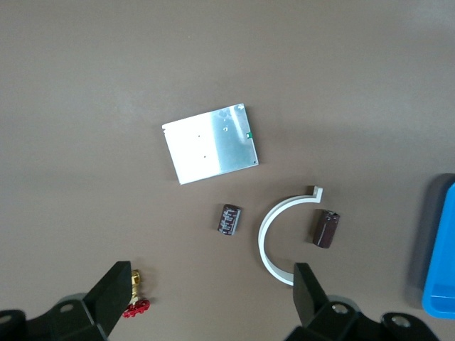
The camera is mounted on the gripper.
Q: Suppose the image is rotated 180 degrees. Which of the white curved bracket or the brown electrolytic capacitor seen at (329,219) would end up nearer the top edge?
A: The white curved bracket
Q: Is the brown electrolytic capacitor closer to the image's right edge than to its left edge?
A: Yes
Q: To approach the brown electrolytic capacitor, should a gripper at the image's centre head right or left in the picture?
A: Right
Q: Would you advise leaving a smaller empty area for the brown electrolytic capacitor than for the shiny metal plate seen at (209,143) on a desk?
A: Yes
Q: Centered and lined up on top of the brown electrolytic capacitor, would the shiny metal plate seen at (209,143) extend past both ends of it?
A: Yes
